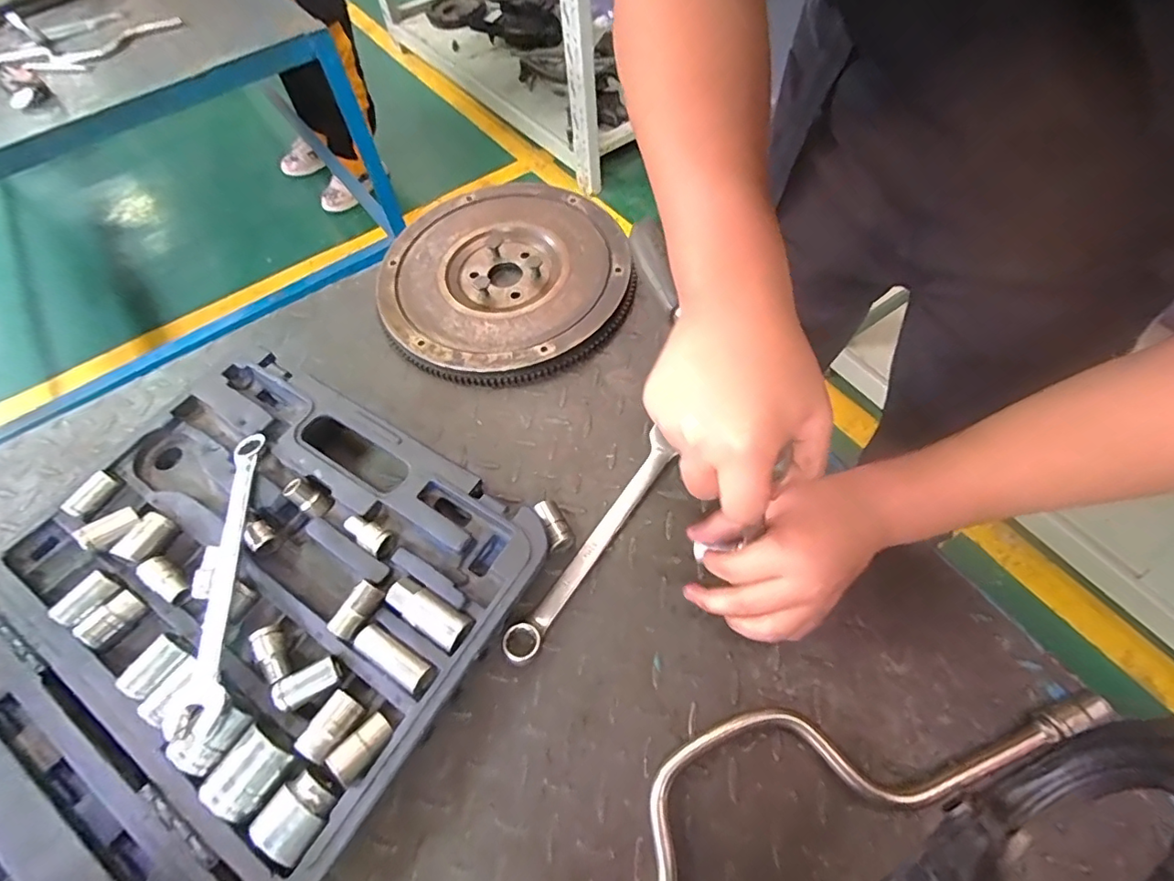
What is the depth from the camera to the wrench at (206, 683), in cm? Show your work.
Opposite edges: (264, 439), (179, 767)
Real size parallel to the image plane ≈ 25.4 cm
Size in the image = √((264 - 179)² + (767 - 439)²) = 339 px
Focal length ≈ 530 px
Distance from the camera = focal length · real size / size in the image = 530 · 25.4 / 339 = 39.7 cm
